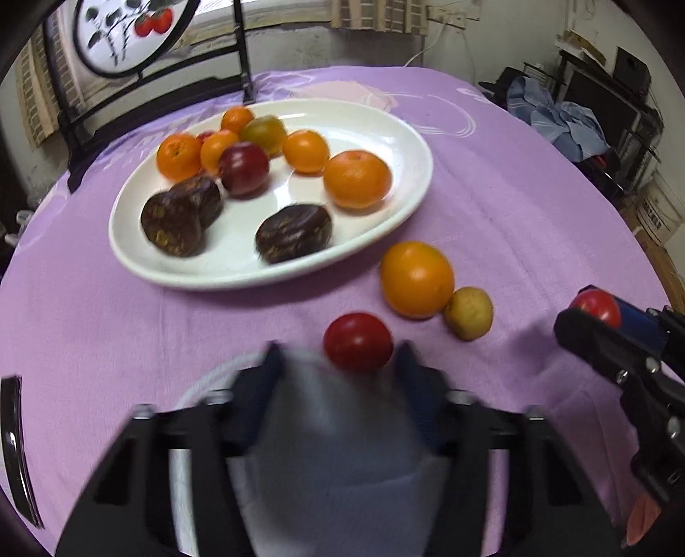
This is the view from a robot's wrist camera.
Q: what depth is the point at (x=309, y=80) at
A: 349 millimetres
Q: Can you tell me which is farther away, the point at (x=246, y=155) or the point at (x=466, y=73)?
A: The point at (x=466, y=73)
Q: What's the range from the camera to the point at (x=533, y=448)?
A: 48 millimetres
Q: For this image, determine the depth of the point at (x=451, y=357).
A: 121 millimetres
Q: the depth at the point at (x=187, y=306)?
A: 136 millimetres
